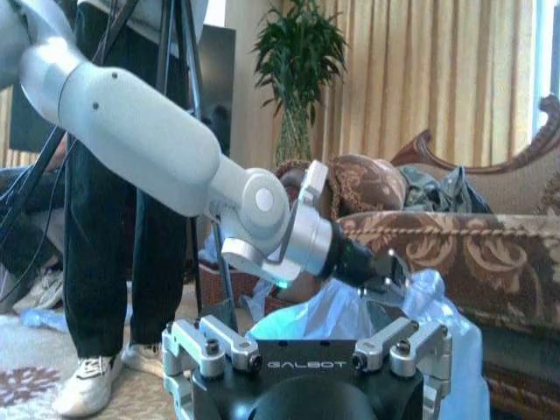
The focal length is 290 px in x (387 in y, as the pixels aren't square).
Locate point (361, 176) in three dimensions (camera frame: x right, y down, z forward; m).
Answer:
(0.316, -0.119, 1.142)

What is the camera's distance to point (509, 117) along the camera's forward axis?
196.4cm

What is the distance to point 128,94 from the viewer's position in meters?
0.332

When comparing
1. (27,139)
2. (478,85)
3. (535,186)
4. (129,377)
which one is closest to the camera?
(129,377)

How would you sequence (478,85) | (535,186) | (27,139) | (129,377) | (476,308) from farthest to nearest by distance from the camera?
(27,139)
(478,85)
(535,186)
(129,377)
(476,308)

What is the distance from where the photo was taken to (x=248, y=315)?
1.603 meters

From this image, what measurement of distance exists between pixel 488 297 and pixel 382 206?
46.1cm

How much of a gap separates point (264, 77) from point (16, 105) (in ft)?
6.576

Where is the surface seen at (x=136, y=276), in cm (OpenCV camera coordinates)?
(-49.8, 15.6, 96.5)

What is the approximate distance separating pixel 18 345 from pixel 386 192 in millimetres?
1476

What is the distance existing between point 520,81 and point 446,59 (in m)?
0.502

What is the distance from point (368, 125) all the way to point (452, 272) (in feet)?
6.704

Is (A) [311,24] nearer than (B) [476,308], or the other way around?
(B) [476,308]

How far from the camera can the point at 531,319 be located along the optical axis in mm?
658

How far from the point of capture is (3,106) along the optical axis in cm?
263.0

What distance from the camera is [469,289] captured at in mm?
745

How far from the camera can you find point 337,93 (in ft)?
9.240

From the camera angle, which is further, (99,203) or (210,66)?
(210,66)

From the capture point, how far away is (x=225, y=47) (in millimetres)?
2555

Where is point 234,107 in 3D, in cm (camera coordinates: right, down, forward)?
(-49.4, -82.1, 286.0)

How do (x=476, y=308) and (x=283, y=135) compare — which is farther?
(x=283, y=135)

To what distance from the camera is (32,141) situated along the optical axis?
2.335 metres

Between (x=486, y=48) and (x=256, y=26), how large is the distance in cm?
206.6
